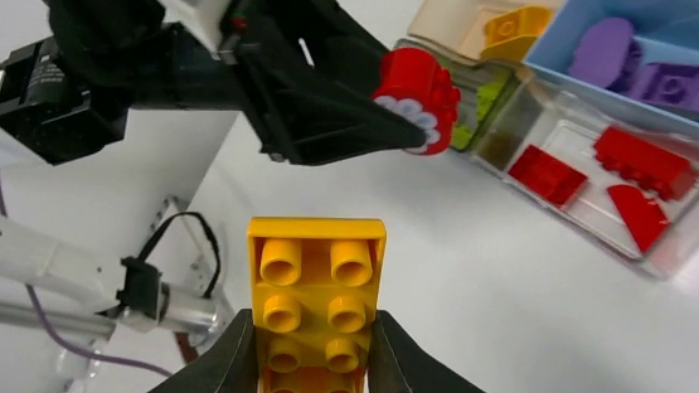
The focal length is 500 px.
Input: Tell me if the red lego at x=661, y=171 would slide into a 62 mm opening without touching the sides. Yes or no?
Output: yes
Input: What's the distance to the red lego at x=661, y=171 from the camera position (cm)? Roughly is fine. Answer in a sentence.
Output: From where the picture was taken, the red lego at x=661, y=171 is about 33 cm away.
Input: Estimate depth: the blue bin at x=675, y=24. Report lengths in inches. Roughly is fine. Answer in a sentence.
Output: The blue bin at x=675, y=24 is at a depth of 14 in.
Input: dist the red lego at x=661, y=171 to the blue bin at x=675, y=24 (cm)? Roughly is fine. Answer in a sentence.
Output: The 3D distance between the red lego at x=661, y=171 and the blue bin at x=675, y=24 comes to 11 cm.
